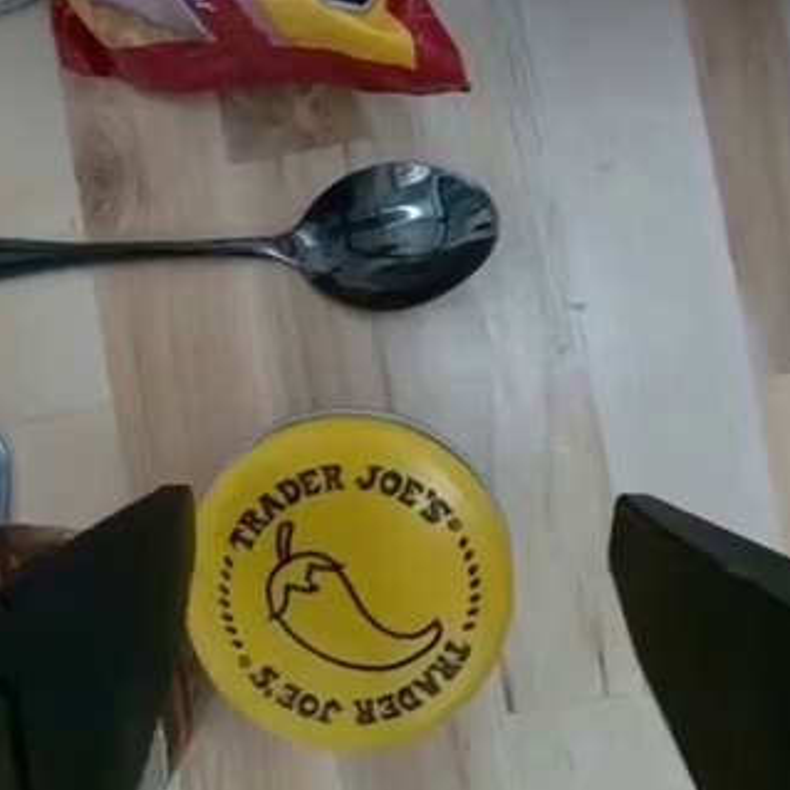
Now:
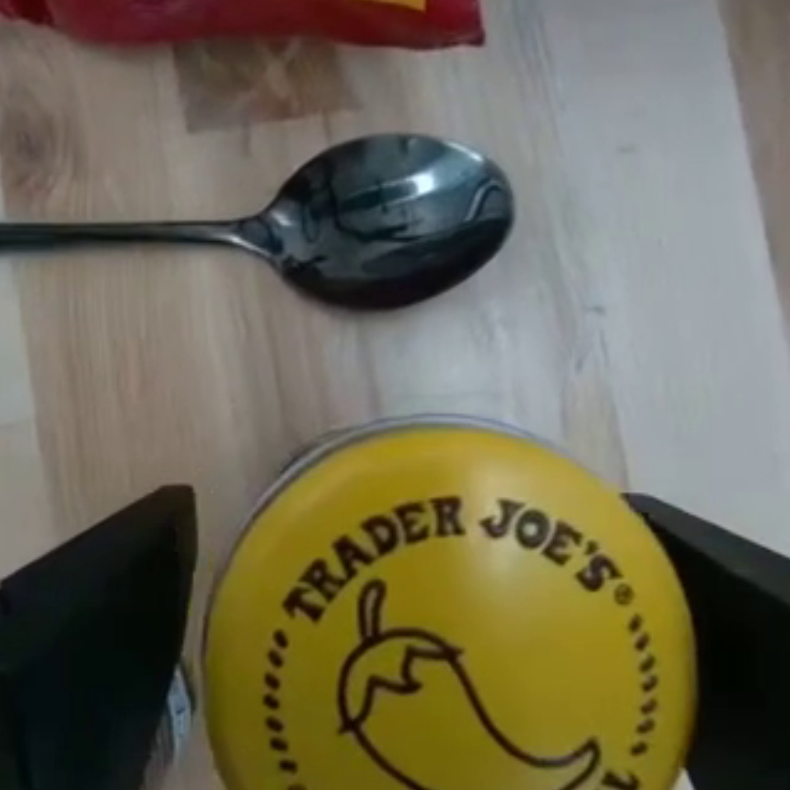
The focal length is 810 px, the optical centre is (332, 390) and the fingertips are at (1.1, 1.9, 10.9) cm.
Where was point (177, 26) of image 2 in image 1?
[219, 79]
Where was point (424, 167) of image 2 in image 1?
[413, 198]
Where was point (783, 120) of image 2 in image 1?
[744, 134]
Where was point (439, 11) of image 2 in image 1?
[429, 68]
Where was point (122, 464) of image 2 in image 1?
[181, 436]
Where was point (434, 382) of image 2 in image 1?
[437, 368]
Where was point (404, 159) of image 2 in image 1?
[397, 192]
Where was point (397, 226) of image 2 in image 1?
[391, 246]
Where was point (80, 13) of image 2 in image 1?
[142, 70]
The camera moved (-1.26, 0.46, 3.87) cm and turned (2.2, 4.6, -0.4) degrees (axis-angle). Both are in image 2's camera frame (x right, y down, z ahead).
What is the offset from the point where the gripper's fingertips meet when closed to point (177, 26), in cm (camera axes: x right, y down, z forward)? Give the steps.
In image 1: (219, 79)
Lens distortion: small
Corrected for the turn = (219, 79) rotated by (-2.2, -4.6, 0.4) degrees = (156, 109)
Parallax in y = 109 - 26 = 83 px
Pixels from centre = 109 - 390 = -281 px
Depth = (focal length * move down - pixels from centre * move ahead) / parallax = (810 * 0.46 - (-281) * 3.87) / 83 = (372.6 - (-1087.47)) / 83 = 1460.07 / 83 = 17.6 cm
Right of the camera = (x - centre x) * depth / focal length = (177 - 332) * 17.6 / 810 = -3.4 cm
Down from the camera = (y - centre y) * depth / focal length = (26 - 390) * 17.6 / 810 = -7.9 cm
From the fingertips = (right, down, depth) - fingertips = (-3.4, -7.9, 17.6) - (1.1, 1.9, 10.9) = (-4.5, -9.8, 6.7) cm
Between the fingers? no
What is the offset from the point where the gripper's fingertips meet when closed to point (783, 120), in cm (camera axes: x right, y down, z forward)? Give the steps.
In image 1: (744, 134)
Lens distortion: small
Corrected for the turn = (744, 134) rotated by (-2.2, -4.6, 0.4) degrees = (663, 179)
Parallax in x = 663 - 783 = -120 px
Pixels from centre = 663 - 332 = 331 px
Depth = (focal length * move right - pixels from centre * move ahead) / parallax = (810 * (-1.26) - 331 * 3.87) / (-120) = (-1020.6 - 1280.97) / (-120) = -2301.57 / (-120) = 19.2 cm
Right of the camera = (x - centre x) * depth / focal length = (783 - 332) * 19.2 / 810 = 10.7 cm
Down from the camera = (y - centre y) * depth / focal length = (120 - 390) * 19.2 / 810 = -6.4 cm
From the fingertips = (right, down, depth) - fingertips = (10.7, -6.4, 19.2) - (1.1, 1.9, 10.9) = (9.6, -8.3, 8.3) cm
Between the fingers? no
